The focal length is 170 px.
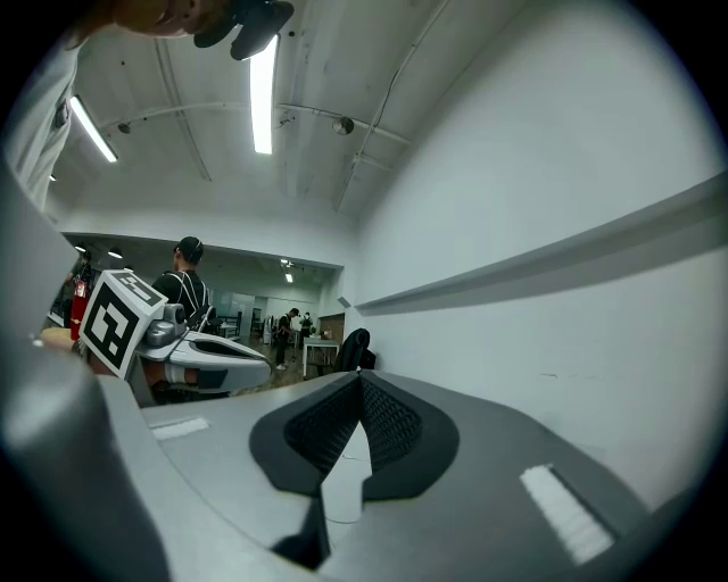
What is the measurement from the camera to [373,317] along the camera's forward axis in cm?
238.4

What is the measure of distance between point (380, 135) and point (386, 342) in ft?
7.903

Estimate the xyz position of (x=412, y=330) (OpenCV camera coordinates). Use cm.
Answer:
(43.4, 39.4, 150.0)

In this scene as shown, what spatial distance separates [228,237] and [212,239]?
0.283m

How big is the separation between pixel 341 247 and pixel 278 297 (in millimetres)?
3908

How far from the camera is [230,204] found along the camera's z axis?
92.81 inches

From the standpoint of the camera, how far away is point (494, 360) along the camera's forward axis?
0.737 m

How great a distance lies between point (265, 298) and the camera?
559.6 centimetres

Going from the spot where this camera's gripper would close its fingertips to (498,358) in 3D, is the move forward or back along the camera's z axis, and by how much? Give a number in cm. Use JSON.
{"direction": "forward", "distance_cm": 60.8}

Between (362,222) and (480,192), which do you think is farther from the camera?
(362,222)

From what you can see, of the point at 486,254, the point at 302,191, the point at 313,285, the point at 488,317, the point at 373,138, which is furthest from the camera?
the point at 313,285

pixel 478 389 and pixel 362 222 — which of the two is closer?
pixel 478 389

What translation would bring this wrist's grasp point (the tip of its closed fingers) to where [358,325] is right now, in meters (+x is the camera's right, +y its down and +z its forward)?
(-0.091, 0.587, 2.672)

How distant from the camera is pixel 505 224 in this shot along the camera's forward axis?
2.046 feet

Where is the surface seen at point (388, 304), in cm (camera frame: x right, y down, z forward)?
(28.5, 20.4, 203.2)

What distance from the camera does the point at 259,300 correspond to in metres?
5.481

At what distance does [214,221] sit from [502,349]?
152.55 inches

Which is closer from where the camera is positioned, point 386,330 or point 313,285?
point 386,330

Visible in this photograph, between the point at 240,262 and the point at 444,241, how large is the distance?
6.555 m

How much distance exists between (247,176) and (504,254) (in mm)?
3610

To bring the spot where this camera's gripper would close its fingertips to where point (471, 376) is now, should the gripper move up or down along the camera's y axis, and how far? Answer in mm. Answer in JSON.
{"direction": "down", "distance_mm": 481}

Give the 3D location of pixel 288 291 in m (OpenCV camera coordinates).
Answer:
(-2.765, 0.160, 5.857)

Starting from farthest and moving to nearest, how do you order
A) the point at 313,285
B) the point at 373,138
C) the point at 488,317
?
the point at 313,285 → the point at 373,138 → the point at 488,317

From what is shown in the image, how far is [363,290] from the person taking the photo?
2428 millimetres

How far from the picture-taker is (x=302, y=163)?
208.7cm

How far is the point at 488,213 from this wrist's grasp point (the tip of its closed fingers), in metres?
0.976

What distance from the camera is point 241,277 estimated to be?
5.287m
